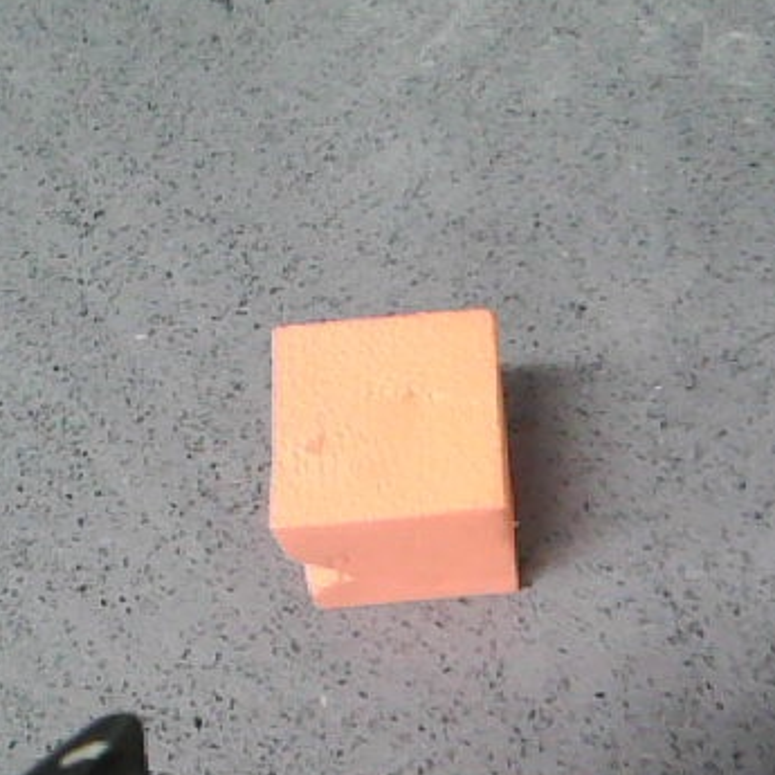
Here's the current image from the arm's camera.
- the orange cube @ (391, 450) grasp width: 2 inches
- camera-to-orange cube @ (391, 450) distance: 11 inches
